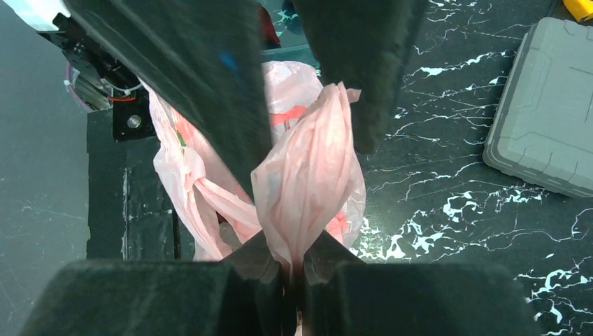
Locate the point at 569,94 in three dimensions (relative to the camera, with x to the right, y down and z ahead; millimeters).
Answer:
(310, -87, 341)

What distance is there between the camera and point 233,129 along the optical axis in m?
0.075

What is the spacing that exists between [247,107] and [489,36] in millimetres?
481

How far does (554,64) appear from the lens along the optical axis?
1.154 ft

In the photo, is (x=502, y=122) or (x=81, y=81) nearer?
(x=502, y=122)

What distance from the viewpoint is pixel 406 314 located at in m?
0.032

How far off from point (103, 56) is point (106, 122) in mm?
123

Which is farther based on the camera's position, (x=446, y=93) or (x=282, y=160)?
(x=446, y=93)

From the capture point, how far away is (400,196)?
1.238 feet

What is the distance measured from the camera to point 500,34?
0.418 m

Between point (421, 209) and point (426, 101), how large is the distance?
146 millimetres

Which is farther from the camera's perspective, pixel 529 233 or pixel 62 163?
pixel 62 163

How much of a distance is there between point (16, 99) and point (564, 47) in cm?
76.4

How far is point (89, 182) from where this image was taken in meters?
0.421

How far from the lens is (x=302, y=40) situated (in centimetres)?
44.5

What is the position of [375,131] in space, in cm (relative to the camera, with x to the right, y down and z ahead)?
(2.7, -1.3, 10.3)

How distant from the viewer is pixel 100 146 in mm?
434

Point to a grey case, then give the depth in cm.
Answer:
(542, 133), 33.3 cm
